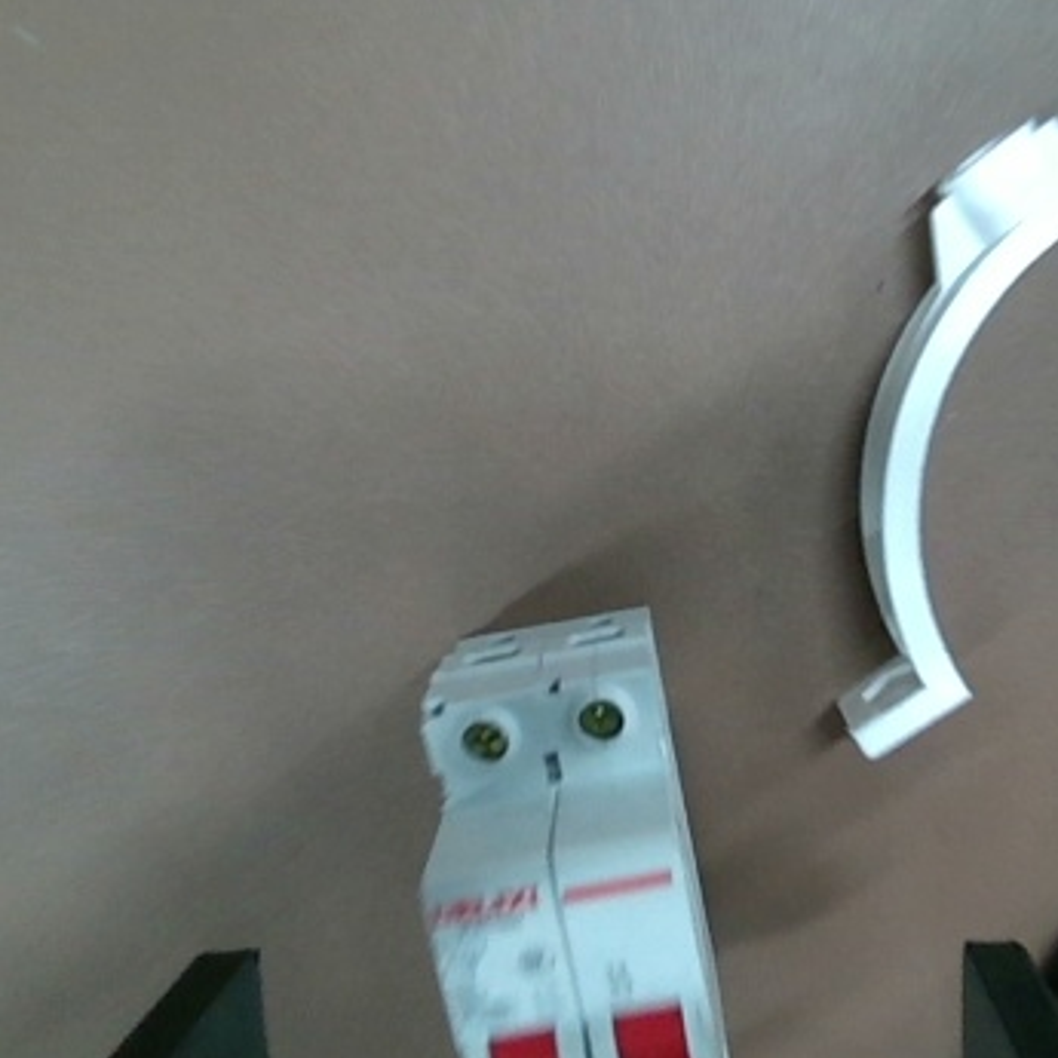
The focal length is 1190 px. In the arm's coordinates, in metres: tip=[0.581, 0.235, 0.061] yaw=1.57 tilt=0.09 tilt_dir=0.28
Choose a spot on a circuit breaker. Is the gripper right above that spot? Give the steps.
Circuit breaker: at (568, 887)
Spot straight below the gripper: (612, 967)
Offset right in the picture ~ -0.006 m
Offset up in the picture ~ 0.012 m
Picture right, in the arm's axes = (cos(yaw), sin(yaw)) = (cos(1.57), sin(1.57)) = (0.001, 1.000)
Picture up, in the arm's axes = (-sin(yaw), cos(yaw)) = (-1.000, 0.001)
Move = offset right * picture right + offset up * picture up = -0.006 * (0.001, 1.000) + 0.012 * (-1.000, 0.001) = (-0.012, -0.006) m
New position = tip + move = (0.581, 0.235) + (-0.012, -0.006) = (0.569, 0.229) m
Distance to move = sqrt((-0.012)**2 + (-0.006)**2) = 0.013 m
Lined up (within 0.02 m)? 0.013 < 0.02, so yes
